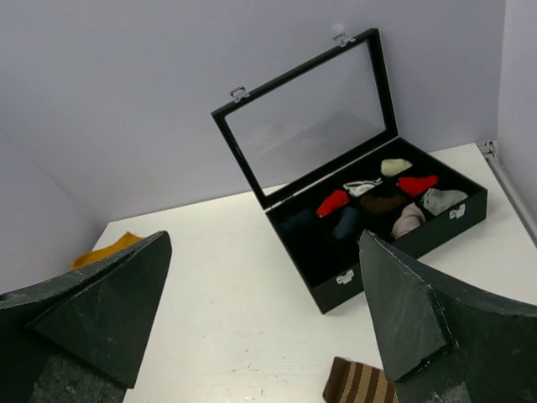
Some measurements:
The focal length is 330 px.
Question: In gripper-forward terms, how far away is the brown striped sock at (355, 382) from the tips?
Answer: 2.3 cm.

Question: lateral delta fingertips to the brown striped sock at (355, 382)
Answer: Right by 12.4 cm.

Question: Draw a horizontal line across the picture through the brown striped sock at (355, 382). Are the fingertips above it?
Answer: Yes.

